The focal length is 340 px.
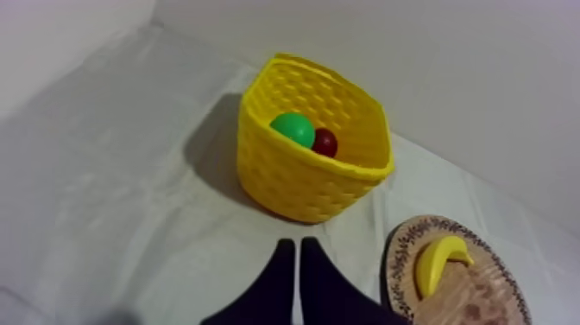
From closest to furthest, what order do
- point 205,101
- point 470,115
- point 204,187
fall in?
point 204,187
point 205,101
point 470,115

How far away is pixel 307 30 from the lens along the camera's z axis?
25.88 inches

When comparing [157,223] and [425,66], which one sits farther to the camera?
[425,66]

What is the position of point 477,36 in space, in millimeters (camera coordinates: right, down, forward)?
(396, -271, 584)

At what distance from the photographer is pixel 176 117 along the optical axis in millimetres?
471

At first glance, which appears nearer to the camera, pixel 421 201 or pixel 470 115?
pixel 421 201

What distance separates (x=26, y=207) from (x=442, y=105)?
77.0cm

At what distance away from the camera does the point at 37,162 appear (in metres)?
0.318

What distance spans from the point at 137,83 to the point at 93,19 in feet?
0.527

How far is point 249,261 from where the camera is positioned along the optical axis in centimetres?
33.9

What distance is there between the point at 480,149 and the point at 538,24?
337 mm

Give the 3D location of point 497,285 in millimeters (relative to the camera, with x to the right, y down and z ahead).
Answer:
(339, 196, 442)

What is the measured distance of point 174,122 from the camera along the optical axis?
1.520ft

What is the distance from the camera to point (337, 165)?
1.105 feet

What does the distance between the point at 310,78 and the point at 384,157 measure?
21.3 centimetres

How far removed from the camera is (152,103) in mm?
480

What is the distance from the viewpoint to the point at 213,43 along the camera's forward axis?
70.6 cm

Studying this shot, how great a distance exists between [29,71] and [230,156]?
13.46 inches

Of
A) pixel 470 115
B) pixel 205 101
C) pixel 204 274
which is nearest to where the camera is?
pixel 204 274

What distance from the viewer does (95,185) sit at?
0.333 metres

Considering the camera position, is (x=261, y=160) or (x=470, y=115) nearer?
(x=261, y=160)

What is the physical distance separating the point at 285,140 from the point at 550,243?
777 mm

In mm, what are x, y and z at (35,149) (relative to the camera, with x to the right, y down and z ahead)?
(-318, -19, 329)
